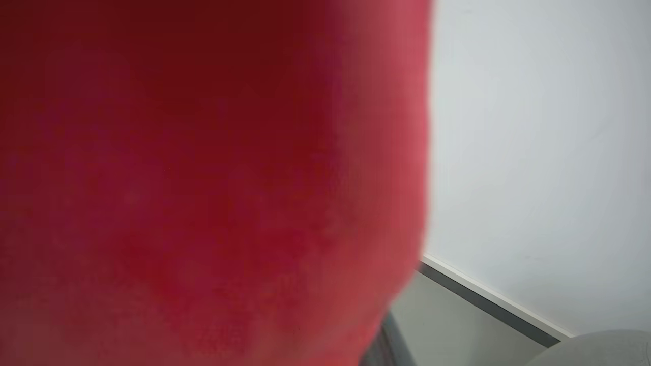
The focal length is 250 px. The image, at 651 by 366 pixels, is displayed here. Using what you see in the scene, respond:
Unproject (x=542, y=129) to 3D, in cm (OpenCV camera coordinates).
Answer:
(38.3, -13.0, 42.4)

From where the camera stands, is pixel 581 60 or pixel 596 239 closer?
pixel 581 60

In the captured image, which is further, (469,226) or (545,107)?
(469,226)

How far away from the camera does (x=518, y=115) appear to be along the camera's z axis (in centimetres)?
43.7

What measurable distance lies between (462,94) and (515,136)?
128mm

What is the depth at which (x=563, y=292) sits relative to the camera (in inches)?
20.07

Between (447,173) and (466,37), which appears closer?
(466,37)

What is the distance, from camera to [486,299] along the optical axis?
2.047ft

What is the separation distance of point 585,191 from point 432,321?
403 mm

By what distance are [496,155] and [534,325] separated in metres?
0.429

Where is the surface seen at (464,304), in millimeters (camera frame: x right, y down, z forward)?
(354, 260, 624)

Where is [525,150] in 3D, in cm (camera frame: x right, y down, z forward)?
(37.3, -10.0, 45.3)

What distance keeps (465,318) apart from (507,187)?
32.9 centimetres

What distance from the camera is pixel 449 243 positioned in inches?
25.02

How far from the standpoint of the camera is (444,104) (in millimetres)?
506

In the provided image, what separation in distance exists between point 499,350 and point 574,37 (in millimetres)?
610

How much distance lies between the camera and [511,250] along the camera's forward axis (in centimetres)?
54.6

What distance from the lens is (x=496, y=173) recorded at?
1.642 ft

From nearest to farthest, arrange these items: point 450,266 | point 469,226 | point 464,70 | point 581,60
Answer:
point 581,60
point 464,70
point 469,226
point 450,266

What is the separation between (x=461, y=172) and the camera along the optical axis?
1.785ft

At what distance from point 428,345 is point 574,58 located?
23.23 inches

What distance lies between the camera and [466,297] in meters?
0.637

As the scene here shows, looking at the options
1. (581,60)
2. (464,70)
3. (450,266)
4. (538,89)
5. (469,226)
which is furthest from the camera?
(450,266)
